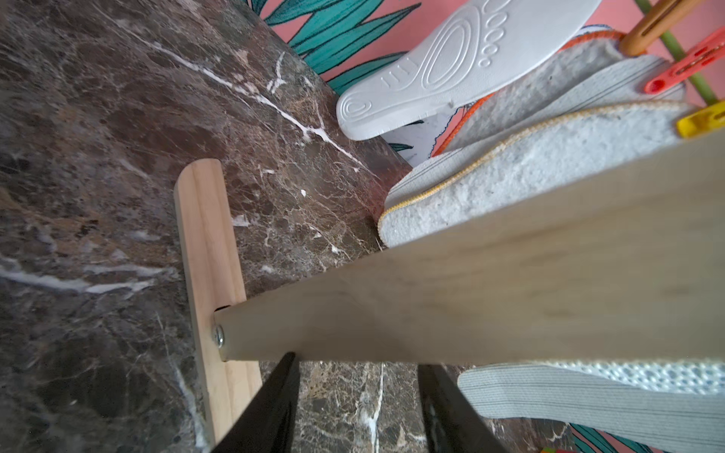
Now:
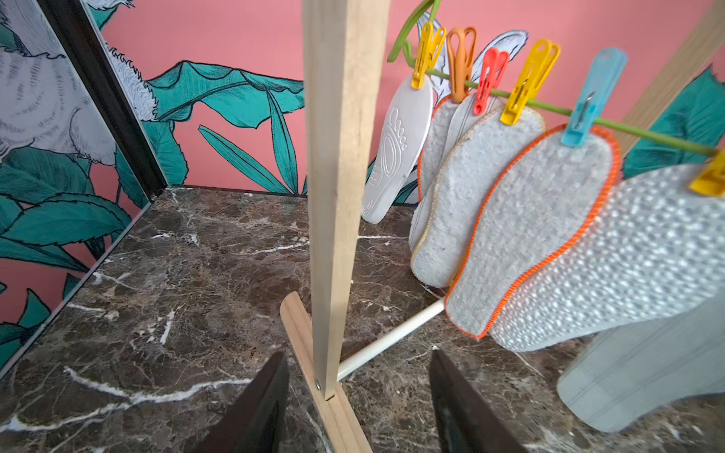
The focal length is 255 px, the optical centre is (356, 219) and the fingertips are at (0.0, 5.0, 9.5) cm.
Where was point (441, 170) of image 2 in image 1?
[525, 131]
